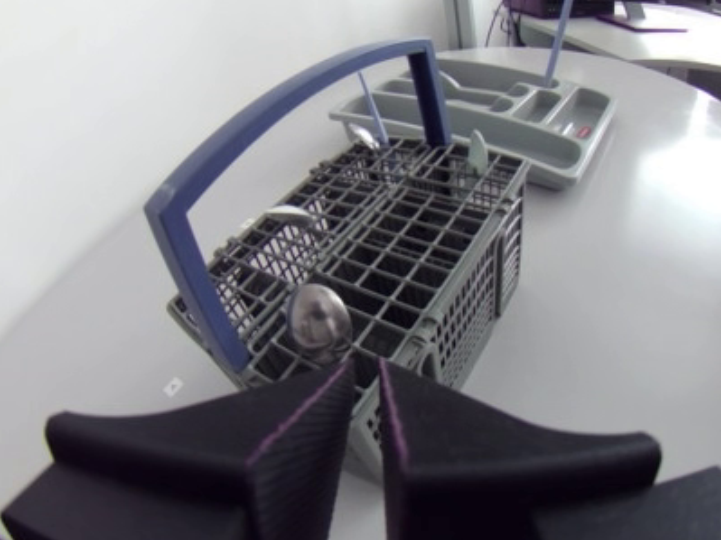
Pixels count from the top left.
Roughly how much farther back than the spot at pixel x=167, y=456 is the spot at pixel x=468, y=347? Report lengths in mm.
225 mm.
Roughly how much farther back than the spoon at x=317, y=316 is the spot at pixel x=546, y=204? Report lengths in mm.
239 mm.
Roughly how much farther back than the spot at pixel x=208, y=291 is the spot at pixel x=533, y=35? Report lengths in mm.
1035 mm.
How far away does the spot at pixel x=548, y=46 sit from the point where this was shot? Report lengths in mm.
1160 mm.
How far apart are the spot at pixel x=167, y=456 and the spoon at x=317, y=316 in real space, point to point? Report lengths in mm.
129 mm.
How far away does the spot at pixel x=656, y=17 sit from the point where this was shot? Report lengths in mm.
1065 mm.
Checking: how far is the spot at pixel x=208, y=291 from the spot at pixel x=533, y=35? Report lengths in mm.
1498 mm.
